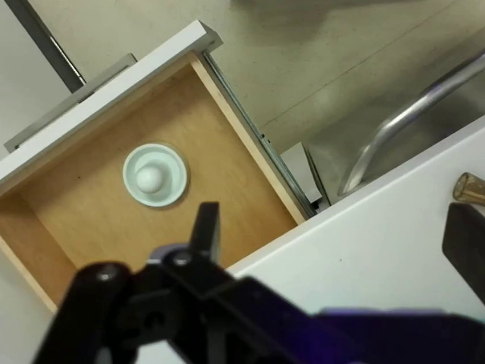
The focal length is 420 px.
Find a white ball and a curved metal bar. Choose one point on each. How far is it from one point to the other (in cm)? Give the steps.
White ball: at (149, 176), depth ≈ 63.8 cm
Curved metal bar: at (451, 85), depth ≈ 53.8 cm
Offset across the image ≈ 42.9 cm
Depth offset = 63.8 − 53.8 = 10.0 cm
Straight-line distance = √(offset across the image² + depth offset²) = √(42.9² + 10.0²) = 44.1 cm
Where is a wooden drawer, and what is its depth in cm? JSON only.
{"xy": [58, 211], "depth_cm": 68.0}
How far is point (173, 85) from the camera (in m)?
0.63
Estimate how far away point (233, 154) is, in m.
0.65
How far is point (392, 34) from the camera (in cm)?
133.6
